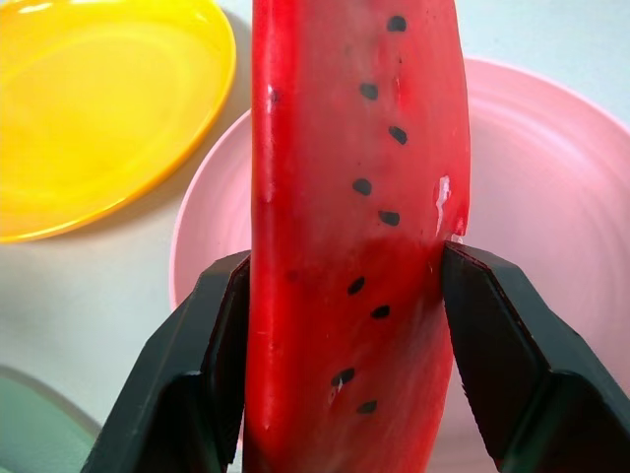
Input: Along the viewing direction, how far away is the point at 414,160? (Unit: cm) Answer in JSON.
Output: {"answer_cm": 8.2}
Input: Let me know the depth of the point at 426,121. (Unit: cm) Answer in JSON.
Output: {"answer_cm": 8.6}
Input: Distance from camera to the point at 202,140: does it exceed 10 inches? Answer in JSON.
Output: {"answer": false}
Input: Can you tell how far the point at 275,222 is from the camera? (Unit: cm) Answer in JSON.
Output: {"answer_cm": 6.3}
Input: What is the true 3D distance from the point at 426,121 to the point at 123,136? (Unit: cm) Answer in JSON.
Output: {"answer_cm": 18.4}
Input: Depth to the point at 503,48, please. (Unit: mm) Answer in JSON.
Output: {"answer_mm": 219}
